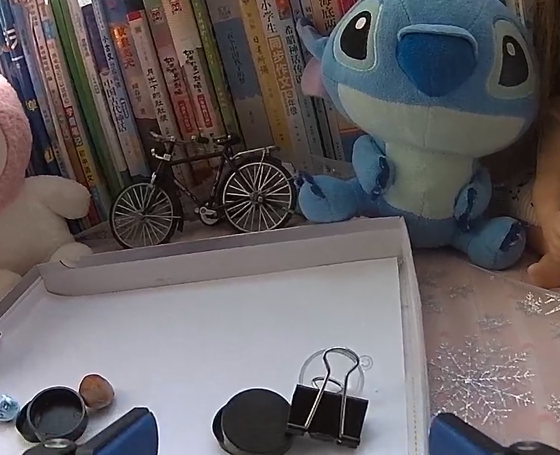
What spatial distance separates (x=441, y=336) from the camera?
10.46 inches

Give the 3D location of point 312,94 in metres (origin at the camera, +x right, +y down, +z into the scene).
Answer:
(0.023, -0.099, 0.369)

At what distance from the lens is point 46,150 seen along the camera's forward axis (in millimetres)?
464

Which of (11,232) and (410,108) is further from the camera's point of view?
(11,232)

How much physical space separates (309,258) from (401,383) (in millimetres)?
132

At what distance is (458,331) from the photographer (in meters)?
0.265

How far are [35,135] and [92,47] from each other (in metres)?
0.102

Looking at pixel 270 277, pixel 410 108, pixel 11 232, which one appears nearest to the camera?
pixel 410 108

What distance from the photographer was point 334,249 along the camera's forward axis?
34.4cm

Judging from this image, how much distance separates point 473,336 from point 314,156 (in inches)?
9.66

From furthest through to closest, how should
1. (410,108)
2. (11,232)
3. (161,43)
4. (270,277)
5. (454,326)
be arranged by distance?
(161,43)
(11,232)
(270,277)
(410,108)
(454,326)

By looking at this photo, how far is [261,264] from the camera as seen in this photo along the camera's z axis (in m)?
0.357

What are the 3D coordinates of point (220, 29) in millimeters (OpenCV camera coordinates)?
(-55, -185, 450)

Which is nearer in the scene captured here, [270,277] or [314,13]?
[270,277]

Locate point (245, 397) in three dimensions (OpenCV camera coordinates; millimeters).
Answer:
(-16, 77, 223)

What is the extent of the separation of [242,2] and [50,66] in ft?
0.618

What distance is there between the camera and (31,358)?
325 mm

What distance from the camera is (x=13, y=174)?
380mm

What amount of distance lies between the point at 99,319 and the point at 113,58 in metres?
0.245

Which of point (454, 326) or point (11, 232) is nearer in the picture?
point (454, 326)

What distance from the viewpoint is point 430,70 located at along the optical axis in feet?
0.914

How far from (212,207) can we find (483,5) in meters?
0.279

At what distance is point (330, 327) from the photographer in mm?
290
